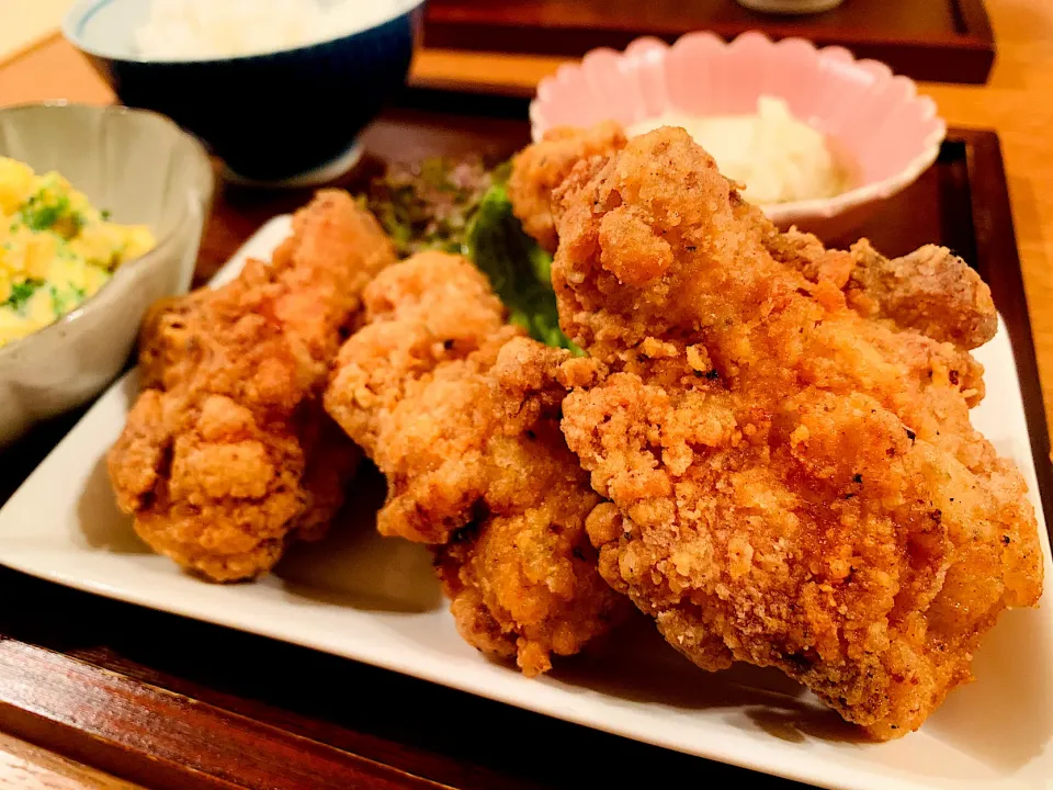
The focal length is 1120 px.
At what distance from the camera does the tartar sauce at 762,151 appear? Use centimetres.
25.1 cm, roughly.
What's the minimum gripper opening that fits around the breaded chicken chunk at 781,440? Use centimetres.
Best guess: 7.0 cm.
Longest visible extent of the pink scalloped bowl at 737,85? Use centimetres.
Maybe 9.7 cm.
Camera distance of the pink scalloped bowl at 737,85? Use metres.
The pink scalloped bowl at 737,85 sits about 0.292 m away.
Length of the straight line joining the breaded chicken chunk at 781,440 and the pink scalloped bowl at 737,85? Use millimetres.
Looks like 154 mm.
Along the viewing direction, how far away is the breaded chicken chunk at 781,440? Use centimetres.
16.7 cm from the camera.
